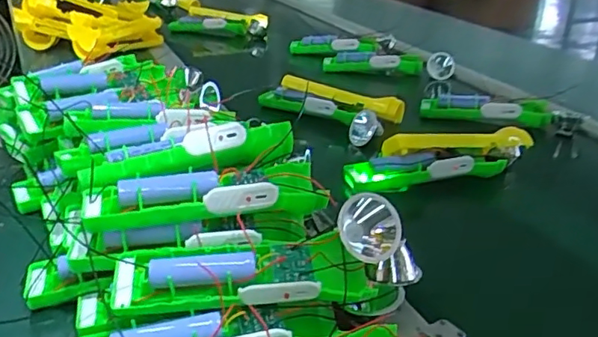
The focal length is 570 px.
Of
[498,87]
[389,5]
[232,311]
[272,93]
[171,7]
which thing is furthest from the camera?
[389,5]

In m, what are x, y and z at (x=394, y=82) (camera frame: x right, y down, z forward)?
(0.171, -0.154, 1.027)

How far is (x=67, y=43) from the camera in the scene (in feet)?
3.589

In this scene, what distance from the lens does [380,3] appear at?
1.837m

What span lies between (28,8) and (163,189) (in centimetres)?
89.4

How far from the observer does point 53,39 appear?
1064 mm

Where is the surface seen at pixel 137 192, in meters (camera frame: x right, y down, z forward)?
(-0.110, 0.016, 0.388)

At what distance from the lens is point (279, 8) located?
70.88 inches

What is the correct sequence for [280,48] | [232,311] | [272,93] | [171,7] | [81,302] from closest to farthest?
[232,311] → [81,302] → [272,93] → [280,48] → [171,7]

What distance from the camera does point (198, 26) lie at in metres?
1.294

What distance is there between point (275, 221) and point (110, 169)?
127mm

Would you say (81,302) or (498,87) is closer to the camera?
(81,302)

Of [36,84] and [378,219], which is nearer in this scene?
[378,219]

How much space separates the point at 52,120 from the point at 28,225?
0.334 feet

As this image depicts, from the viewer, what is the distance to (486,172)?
60.7 centimetres

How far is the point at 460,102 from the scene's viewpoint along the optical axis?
2.553 ft

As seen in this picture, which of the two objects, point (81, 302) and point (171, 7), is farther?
point (171, 7)

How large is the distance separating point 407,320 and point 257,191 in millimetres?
140

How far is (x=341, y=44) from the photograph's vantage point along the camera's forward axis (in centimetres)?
109.3

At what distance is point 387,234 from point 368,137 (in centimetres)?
35.5

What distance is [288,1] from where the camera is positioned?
1721 mm

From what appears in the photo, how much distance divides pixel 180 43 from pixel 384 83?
54.6 centimetres

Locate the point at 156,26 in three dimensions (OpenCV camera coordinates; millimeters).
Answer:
(-290, -288, 1164)
